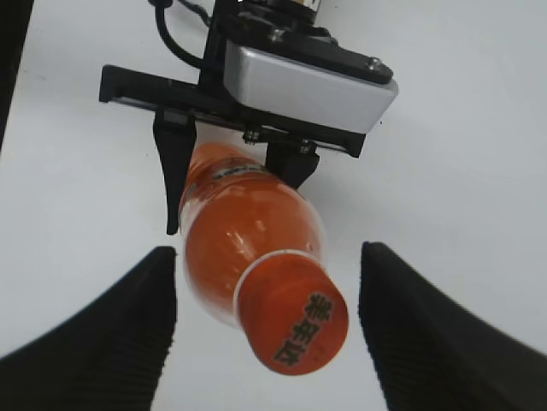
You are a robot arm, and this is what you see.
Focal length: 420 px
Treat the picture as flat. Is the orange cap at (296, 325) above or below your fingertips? below
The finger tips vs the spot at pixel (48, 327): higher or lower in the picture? higher
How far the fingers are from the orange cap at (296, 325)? around 1.5 centimeters
